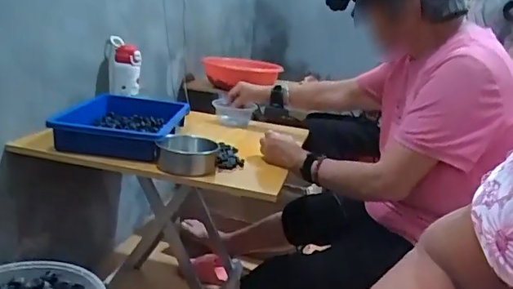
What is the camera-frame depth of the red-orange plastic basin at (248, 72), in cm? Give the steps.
Opposite edges: (202, 64), (283, 70)
Real span across the line of sight ≈ 32.1 cm
Span in pixels = √((283 - 202)² + (70 - 64)²) = 81 px
Focal length ≈ 490 px
Distance from the camera = focal length × real span / span in pixels = 490 × 32.1 / 81 = 194.2 cm
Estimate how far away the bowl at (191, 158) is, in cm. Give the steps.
Opposite edges: (156, 145), (219, 149)
Real span across the line of sight ≈ 13.0 cm
Span in pixels = √((219 - 156)² + (149 - 145)²) = 63 px
Distance from the camera = focal length × real span / span in pixels = 490 × 13.0 / 63 = 101.1 cm
